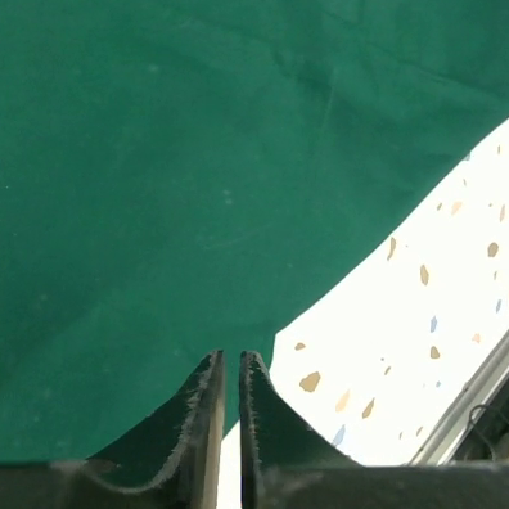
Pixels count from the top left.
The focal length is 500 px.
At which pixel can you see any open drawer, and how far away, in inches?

Not in frame

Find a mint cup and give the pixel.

No mint cup visible

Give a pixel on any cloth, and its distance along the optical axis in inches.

(126, 153), 8.9 inches

